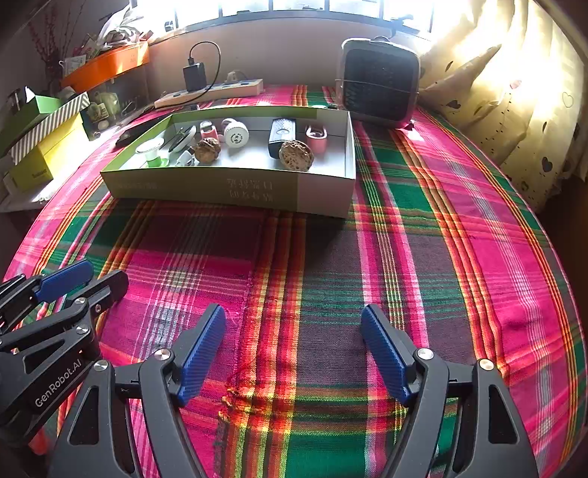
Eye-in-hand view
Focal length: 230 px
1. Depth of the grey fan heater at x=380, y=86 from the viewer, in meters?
0.251 m
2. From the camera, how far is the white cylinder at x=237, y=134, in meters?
0.228 m
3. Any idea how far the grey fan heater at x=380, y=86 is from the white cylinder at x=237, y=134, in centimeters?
20.4 cm
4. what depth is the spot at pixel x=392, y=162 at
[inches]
9.1 in
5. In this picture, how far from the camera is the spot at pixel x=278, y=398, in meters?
0.092 m
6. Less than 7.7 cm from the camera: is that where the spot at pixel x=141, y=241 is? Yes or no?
no
